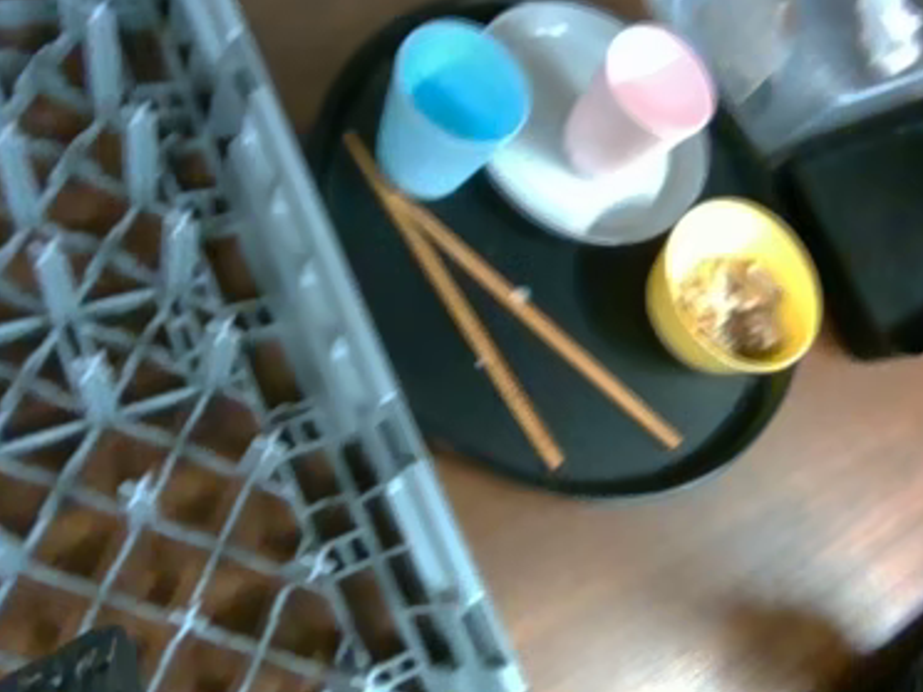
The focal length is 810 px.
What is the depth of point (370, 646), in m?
0.414
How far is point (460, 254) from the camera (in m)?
0.500
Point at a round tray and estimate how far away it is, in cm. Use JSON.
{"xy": [579, 279], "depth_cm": 53.5}
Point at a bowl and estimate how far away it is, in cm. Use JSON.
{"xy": [728, 229], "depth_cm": 56.3}
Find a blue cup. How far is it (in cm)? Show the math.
Pixel: (460, 88)
Opposite edges: (382, 164), (501, 45)
Size in pixels = √((501 − 382)² + (164 − 45)²) = 168 px
Physical size ≈ 9.6 cm
Distance from the camera = focal length × physical size / size in pixels = 810 × 9.6 / 168 = 46.3 cm
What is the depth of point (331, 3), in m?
0.520
